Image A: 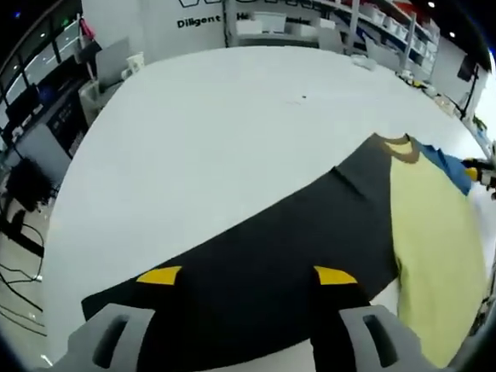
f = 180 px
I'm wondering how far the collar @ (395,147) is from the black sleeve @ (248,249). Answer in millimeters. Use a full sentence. The direct distance between the black sleeve @ (248,249) and the collar @ (395,147) works out to 300mm.
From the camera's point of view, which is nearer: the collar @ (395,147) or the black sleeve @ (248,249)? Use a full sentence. Between the collar @ (395,147) and the black sleeve @ (248,249), the one closer to the camera is the black sleeve.
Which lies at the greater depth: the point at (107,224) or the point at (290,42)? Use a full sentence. Depth comparison of the point at (107,224) and the point at (290,42): the farther is the point at (290,42).
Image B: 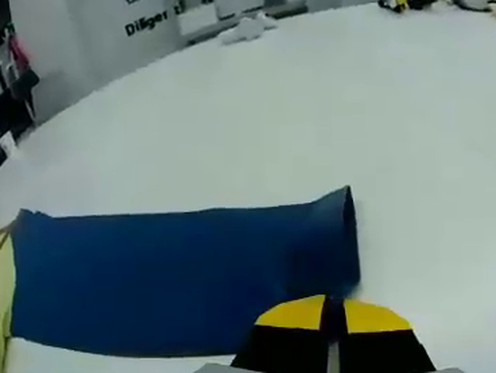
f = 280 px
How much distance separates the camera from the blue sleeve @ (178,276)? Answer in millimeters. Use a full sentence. The distance from the camera to the blue sleeve @ (178,276) comes out to 161mm.
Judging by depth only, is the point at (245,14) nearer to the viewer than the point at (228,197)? no
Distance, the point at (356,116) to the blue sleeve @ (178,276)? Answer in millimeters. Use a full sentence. Taking depth into account, the point at (356,116) and the blue sleeve @ (178,276) are 202mm apart.
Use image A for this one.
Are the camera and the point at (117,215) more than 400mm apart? no
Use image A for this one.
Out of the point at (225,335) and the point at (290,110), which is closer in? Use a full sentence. In the comparison between the point at (225,335) and the point at (290,110), the closer to the camera is the point at (225,335).
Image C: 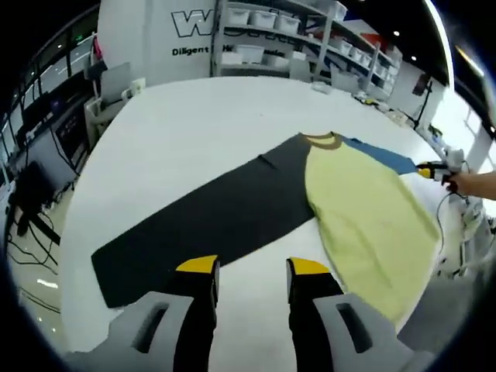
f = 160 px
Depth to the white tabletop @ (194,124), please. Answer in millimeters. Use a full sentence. The white tabletop @ (194,124) sits 371mm from the camera.
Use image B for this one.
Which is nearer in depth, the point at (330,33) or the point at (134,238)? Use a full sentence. The nearer to the camera, of the point at (330,33) and the point at (134,238), is the point at (134,238).
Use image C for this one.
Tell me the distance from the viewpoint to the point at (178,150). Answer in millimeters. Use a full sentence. Measured from the camera, the point at (178,150) is 299mm away.
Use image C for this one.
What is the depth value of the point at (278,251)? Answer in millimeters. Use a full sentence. From where the picture was taken, the point at (278,251) is about 190mm away.
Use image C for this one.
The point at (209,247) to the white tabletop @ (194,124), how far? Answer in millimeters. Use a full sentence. In the real scene, the point at (209,247) and the white tabletop @ (194,124) are separated by 308mm, point to point.
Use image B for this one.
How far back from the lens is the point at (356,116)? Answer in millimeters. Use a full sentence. The distance from the camera to the point at (356,116) comes out to 245mm.
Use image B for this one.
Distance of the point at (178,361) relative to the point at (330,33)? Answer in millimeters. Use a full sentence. The point at (330,33) and the point at (178,361) are 620mm apart.
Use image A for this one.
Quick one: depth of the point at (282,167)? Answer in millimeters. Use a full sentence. Looking through the camera, the point at (282,167) is about 205mm away.
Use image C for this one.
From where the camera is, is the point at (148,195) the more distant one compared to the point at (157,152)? no
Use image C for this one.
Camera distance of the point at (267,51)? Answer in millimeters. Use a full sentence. The point at (267,51) has a depth from the camera of 2021mm.
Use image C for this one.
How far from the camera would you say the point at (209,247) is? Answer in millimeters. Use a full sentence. The camera depth at the point at (209,247) is 181mm.
